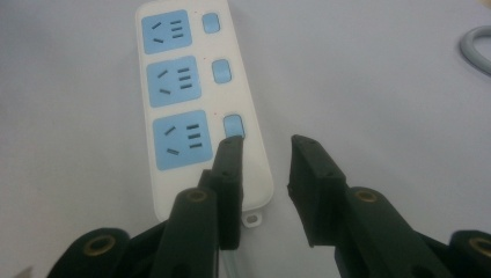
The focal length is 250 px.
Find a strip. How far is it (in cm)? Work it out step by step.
Position in the image: (191, 104)
Edge pixels: (145, 119), (253, 108)
Apparent span = √((253 − 145)² + (119 − 108)²) = 109 px
True span ≈ 7.0 cm
Distance from the camera = focal length × true span / apparent span = 250 × 7.0 / 109 = 16.1 cm
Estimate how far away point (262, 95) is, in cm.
19.6
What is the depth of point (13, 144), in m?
0.189
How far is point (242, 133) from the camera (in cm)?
15.5
